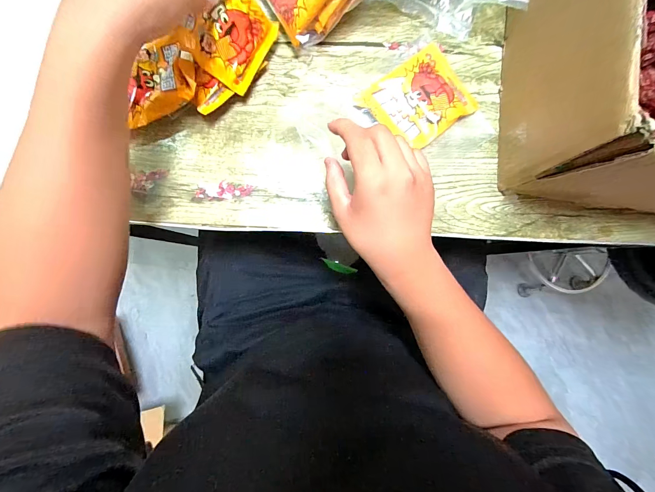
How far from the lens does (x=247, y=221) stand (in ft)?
1.174

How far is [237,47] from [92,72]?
0.162 meters

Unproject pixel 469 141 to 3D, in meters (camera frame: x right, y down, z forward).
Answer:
(0.166, -0.122, 0.368)

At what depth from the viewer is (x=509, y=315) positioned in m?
1.065

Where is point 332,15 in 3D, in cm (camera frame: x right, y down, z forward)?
(0.6, -25.4, 34.4)

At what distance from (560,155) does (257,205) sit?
29.4 centimetres

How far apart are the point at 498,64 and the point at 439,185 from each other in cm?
16.5

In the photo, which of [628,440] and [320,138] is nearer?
[320,138]

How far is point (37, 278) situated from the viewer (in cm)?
22.0

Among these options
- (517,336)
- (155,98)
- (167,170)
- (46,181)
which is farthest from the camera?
(517,336)

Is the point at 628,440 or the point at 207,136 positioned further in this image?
the point at 628,440

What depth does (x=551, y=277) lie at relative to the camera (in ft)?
3.296

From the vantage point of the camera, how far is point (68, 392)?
8.01 inches

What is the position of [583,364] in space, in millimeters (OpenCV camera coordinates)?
(902, 416, 1125)

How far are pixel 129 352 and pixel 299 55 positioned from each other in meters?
1.074

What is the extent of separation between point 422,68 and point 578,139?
18.8cm

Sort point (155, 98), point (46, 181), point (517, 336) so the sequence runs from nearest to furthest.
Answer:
point (46, 181) → point (155, 98) → point (517, 336)

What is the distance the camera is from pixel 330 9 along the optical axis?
0.337 meters

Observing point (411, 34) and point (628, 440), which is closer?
point (411, 34)

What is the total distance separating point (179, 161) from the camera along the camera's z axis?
0.358m

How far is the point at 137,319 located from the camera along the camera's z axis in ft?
3.411

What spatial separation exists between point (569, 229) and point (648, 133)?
0.615 feet

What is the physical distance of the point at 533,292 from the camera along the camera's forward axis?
1.076 metres
